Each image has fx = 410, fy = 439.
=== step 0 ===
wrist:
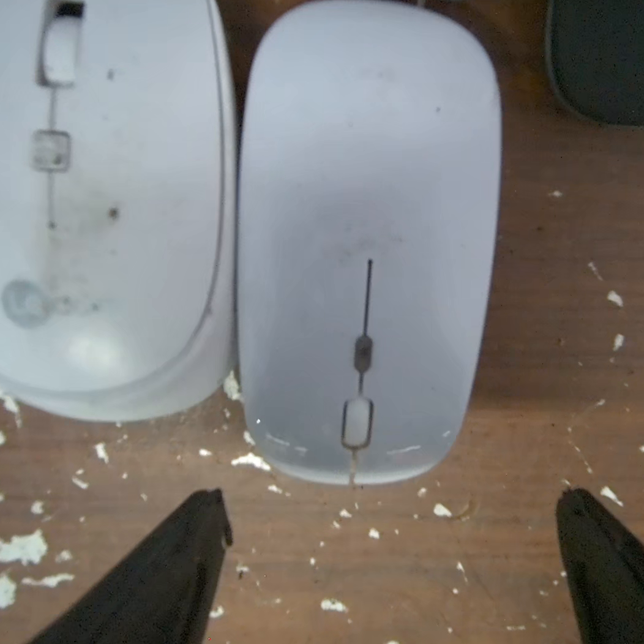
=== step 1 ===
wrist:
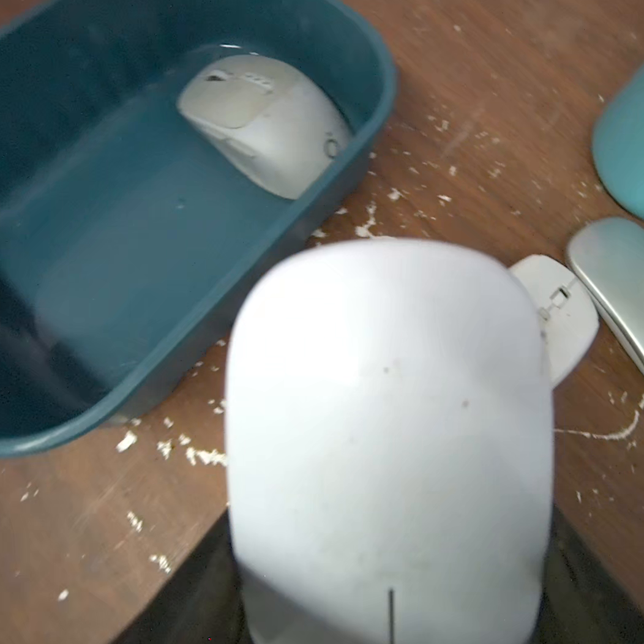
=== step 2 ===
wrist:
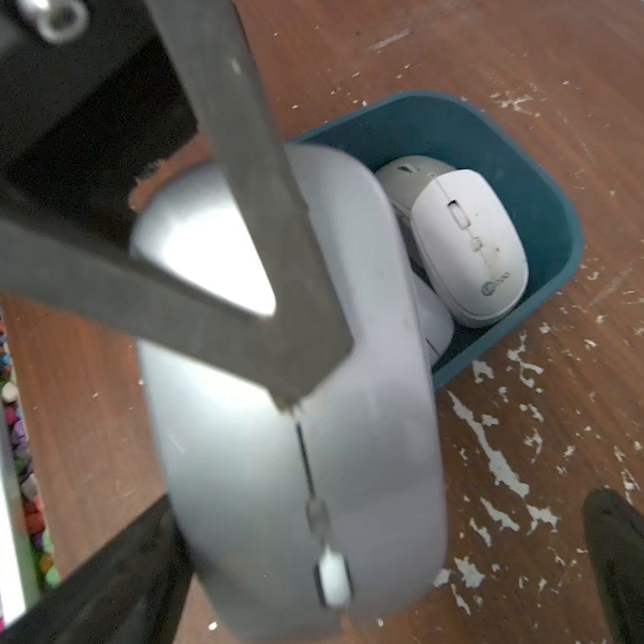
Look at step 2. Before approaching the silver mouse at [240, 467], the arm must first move 26 mm left and 28 mm up.
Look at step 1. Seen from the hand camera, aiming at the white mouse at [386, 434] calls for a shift up.
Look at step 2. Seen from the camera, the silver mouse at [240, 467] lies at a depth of 73 mm.
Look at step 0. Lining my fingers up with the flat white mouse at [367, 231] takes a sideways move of 4 mm left.
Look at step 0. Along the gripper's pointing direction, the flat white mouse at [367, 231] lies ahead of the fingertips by 24 mm.
